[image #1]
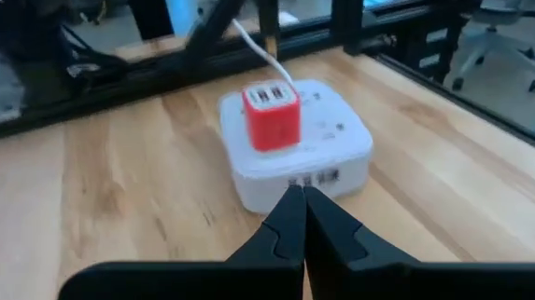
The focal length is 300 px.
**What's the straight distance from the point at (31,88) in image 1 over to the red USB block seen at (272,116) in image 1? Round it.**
The estimated distance from the red USB block seen at (272,116) in image 1 to the point at (31,88) in image 1 is 26 cm.

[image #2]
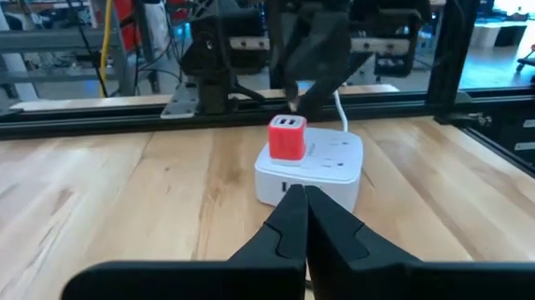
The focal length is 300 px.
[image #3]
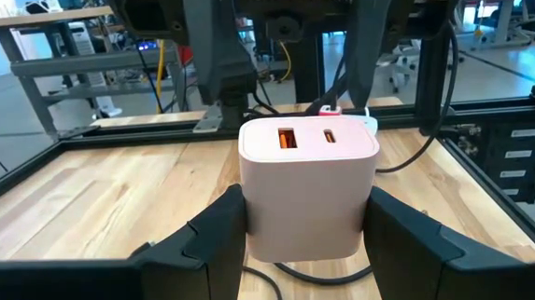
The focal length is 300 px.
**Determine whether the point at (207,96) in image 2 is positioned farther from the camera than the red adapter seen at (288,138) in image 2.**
yes

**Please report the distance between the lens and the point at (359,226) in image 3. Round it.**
Seen from the camera, the point at (359,226) in image 3 lies at a depth of 10 cm.

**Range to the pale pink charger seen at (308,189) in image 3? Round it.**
From where the picture was taken, the pale pink charger seen at (308,189) in image 3 is about 9 cm away.

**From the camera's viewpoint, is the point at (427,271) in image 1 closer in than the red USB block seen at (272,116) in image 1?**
yes

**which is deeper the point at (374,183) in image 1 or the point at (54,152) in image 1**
Comparing how far the point at (374,183) in image 1 and the point at (54,152) in image 1 are from the camera, the farther is the point at (54,152) in image 1.

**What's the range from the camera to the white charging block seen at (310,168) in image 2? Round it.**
The camera is separated from the white charging block seen at (310,168) in image 2 by 27 cm.

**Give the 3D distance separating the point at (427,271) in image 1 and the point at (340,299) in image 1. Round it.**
Measured point to point, the point at (427,271) in image 1 and the point at (340,299) in image 1 are 4 cm apart.

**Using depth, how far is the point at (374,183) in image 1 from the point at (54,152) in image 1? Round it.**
The point at (54,152) in image 1 lies at a distance from the point at (374,183) in image 1 of about 28 cm.

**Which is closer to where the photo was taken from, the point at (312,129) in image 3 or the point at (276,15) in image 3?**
In the depth comparison of the point at (312,129) in image 3 and the point at (276,15) in image 3, the closer one is the point at (312,129) in image 3.

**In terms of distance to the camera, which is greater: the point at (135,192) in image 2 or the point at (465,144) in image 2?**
Seen from the camera, of the point at (135,192) in image 2 and the point at (465,144) in image 2 the further one is the point at (465,144) in image 2.

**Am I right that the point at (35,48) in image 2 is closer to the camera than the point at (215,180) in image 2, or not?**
no

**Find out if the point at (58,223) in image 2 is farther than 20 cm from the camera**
yes

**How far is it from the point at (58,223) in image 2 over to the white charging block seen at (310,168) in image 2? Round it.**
A straight line from the point at (58,223) in image 2 to the white charging block seen at (310,168) in image 2 would be 24 cm long.

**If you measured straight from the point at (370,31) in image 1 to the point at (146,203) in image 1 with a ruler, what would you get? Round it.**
The straight-line distance between the point at (370,31) in image 1 and the point at (146,203) in image 1 is 37 cm.

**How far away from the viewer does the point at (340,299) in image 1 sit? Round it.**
The point at (340,299) in image 1 appears at a camera distance of 6 cm.

